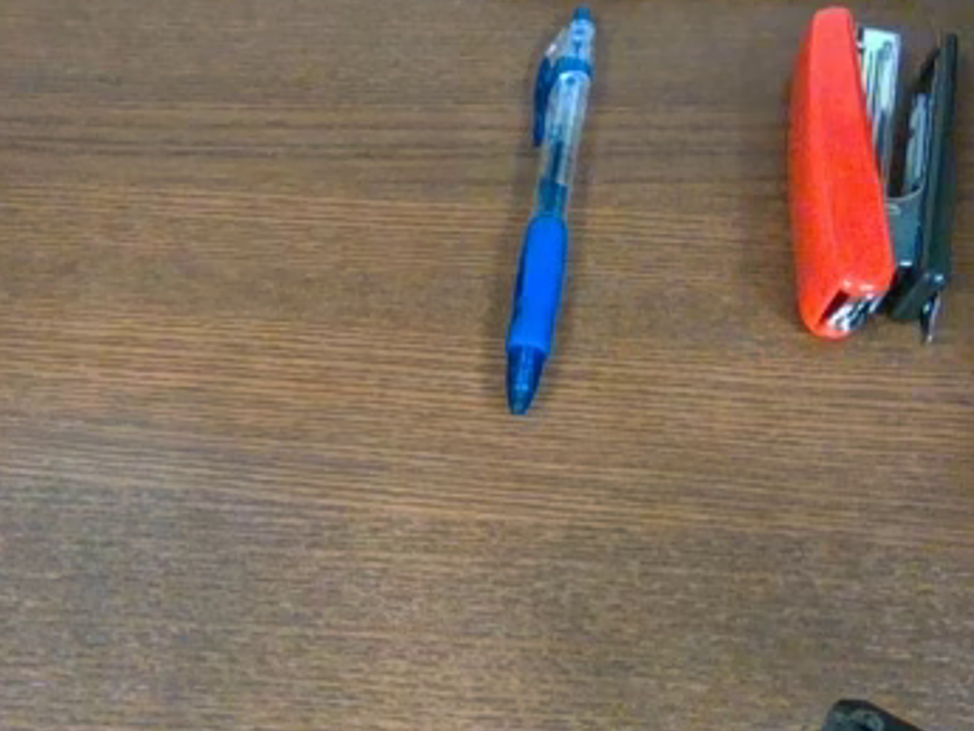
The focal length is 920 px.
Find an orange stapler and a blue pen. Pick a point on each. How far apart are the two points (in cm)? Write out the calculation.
Orange stapler: at (868, 190), depth ≈ 22.7 cm
Blue pen: at (560, 86), depth ≈ 26.7 cm
Offset in the image plane ≈ 8.0 cm
Depth offset = 26.7 − 22.7 = 4.0 cm
Distance = √(offset in the image plane² + depth offset²) = √(8.0² + 4.0²) = 8.9 cm
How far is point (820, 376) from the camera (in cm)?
22.8
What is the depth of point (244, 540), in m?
0.217
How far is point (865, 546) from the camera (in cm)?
20.8
